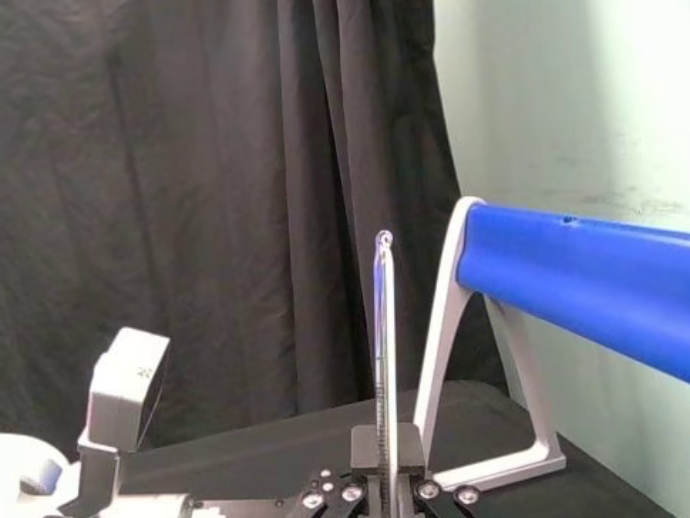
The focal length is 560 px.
> distance from camera to point (142, 127)? In centimetres, please. Reply in plain English.
About 115 cm from the camera.
> Tell me the distance from the viewpoint to point (67, 360). In centimetres, please. Reply in plain English.
It's 126 cm away.
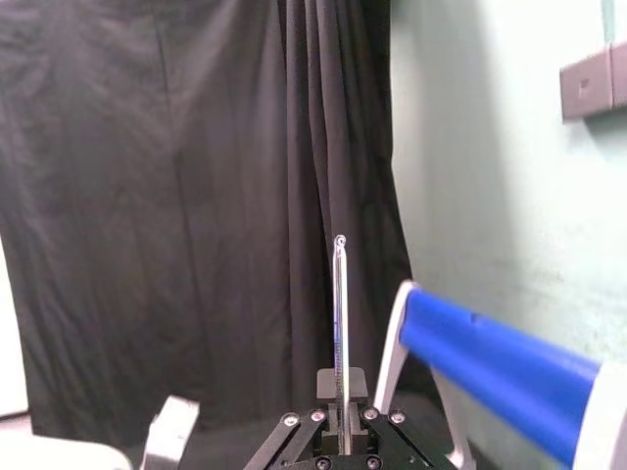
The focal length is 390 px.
> distance from camera to point (446, 386)? In centimetres, please. Reply in plain English.
About 54 cm from the camera.
> Tell me the distance from the viewpoint to point (21, 335). In centimetres, please. Reply in plain English.
It's 133 cm away.
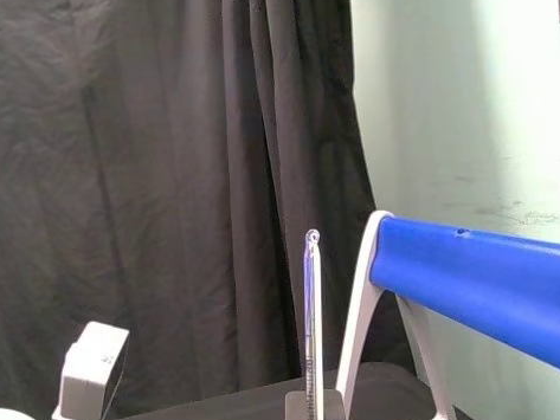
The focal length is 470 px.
> distance from camera to point (15, 382)? In centimetres, please. Reply in plain English.
About 125 cm from the camera.
> Tell me the distance from the viewpoint to point (134, 124). In centimetres, please. Reply in plain English.
It's 116 cm away.
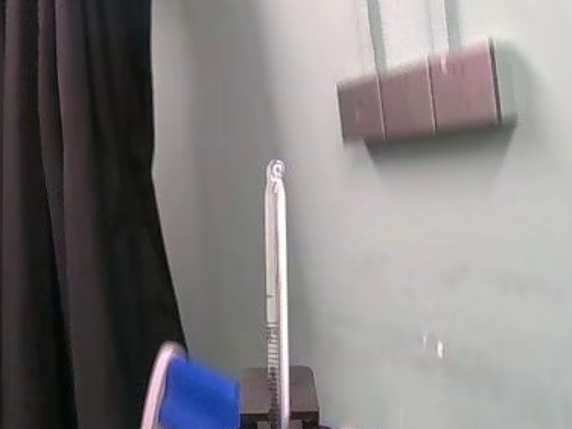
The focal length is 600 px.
> distance from camera to point (207, 338)? In centimetres, please. Reply in plain English.
About 140 cm from the camera.
> Tell me the distance from the viewpoint to point (44, 233). In centimetres, please. Reply in plain English.
It's 109 cm away.
